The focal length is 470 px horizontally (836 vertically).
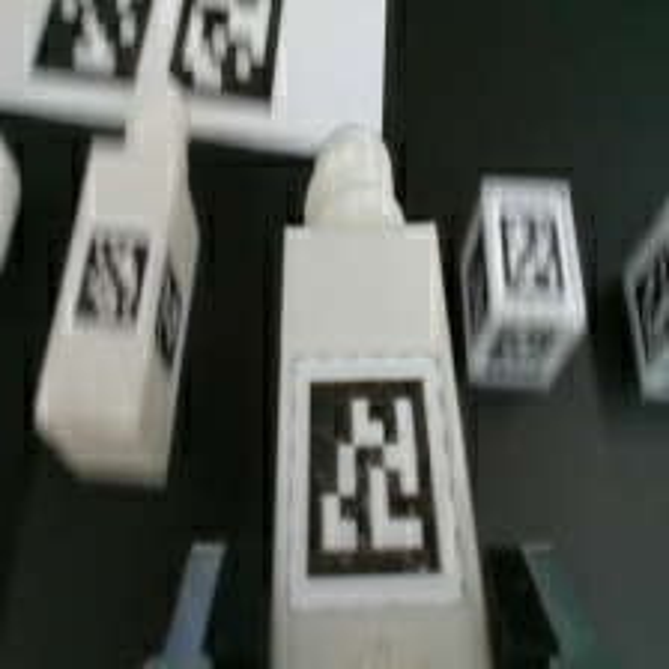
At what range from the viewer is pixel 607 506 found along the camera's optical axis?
0.169 m

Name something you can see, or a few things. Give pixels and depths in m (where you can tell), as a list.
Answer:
- chair post [365,330]
- marker board [180,55]: 0.218 m

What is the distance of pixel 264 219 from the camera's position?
19.6cm

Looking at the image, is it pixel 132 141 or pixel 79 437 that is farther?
pixel 132 141

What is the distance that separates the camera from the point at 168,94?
0.183 metres

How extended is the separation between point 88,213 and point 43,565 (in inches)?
2.65

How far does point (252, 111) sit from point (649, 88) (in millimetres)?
188

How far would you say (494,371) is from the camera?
0.565 feet

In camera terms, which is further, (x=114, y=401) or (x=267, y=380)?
(x=267, y=380)

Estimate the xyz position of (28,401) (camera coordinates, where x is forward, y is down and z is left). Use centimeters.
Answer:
(17.1, 1.5, 11.3)

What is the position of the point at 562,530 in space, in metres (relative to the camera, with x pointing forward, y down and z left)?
(0.166, 0.040, -0.078)

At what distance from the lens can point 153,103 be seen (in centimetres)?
18.0

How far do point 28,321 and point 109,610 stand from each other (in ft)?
0.241

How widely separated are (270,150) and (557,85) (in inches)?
5.32

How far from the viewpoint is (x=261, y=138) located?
8.14 inches

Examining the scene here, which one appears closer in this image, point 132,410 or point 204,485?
point 132,410

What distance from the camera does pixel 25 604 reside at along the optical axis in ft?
0.501

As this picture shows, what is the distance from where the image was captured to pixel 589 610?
0.160 m
